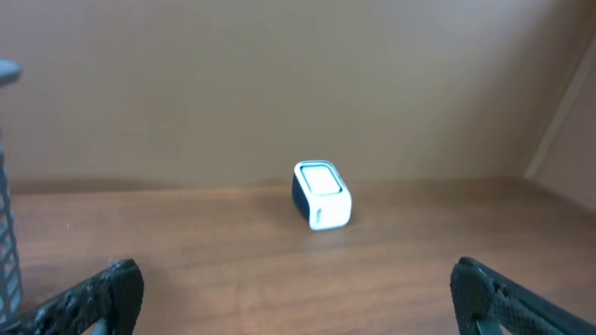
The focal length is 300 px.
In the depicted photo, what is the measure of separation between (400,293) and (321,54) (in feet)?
1.501

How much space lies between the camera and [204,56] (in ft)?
1.788

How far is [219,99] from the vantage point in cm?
58.8

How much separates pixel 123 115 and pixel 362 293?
0.513 meters

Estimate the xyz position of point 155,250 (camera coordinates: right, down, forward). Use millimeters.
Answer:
(-224, 130, 473)

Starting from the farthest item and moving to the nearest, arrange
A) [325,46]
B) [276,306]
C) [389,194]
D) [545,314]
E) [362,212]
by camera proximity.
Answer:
[389,194]
[362,212]
[325,46]
[276,306]
[545,314]

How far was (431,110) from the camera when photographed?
29.42 inches

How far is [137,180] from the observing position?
0.615 meters

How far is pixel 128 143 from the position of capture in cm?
57.7

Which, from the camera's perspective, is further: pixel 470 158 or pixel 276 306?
pixel 470 158

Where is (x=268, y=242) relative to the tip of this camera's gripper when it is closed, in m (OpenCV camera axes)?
(-0.051, 0.094, 0.428)

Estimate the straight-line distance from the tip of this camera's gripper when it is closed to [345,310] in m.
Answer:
0.361

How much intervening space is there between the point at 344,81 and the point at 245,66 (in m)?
0.211

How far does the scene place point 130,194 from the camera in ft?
1.990

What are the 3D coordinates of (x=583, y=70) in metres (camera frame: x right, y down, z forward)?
(0.798, -0.275, 0.839)

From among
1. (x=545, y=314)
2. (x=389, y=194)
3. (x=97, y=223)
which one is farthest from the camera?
(x=389, y=194)

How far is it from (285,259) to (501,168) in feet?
2.618

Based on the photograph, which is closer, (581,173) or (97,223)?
(97,223)

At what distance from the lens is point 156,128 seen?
0.580 m

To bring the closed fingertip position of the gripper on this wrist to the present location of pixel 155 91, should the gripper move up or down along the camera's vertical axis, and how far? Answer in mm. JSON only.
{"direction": "up", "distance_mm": 174}

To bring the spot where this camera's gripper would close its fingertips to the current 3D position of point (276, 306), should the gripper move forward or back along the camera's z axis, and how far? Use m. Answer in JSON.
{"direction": "forward", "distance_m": 0.310}

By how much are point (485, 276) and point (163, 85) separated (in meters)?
0.582

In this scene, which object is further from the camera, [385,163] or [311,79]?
[385,163]

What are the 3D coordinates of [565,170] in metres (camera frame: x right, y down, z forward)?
(0.793, 0.007, 0.887)

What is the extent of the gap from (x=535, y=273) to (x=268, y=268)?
1.551 feet

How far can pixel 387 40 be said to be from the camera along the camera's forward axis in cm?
63.1

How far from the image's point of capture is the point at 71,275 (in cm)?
40.9
